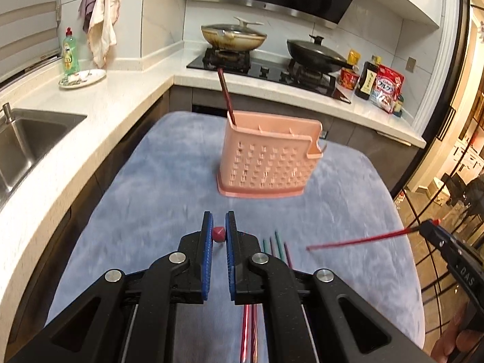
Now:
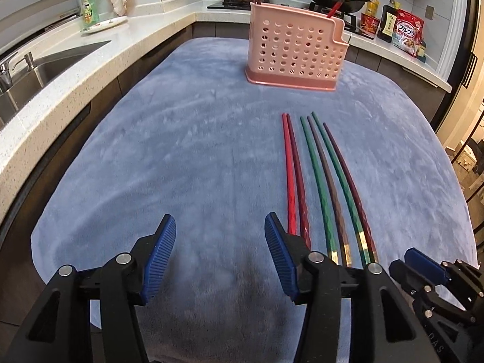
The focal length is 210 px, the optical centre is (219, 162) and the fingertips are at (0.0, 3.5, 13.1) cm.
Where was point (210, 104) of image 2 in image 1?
[182, 226]
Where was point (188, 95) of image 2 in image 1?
[162, 210]
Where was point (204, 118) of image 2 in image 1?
[176, 244]
